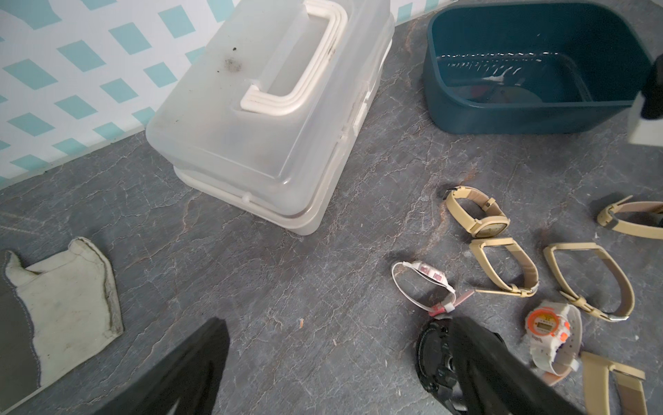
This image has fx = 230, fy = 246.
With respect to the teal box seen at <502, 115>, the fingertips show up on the left side of the frame.
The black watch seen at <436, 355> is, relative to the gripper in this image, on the right.
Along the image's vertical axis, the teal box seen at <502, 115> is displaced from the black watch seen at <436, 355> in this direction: up.
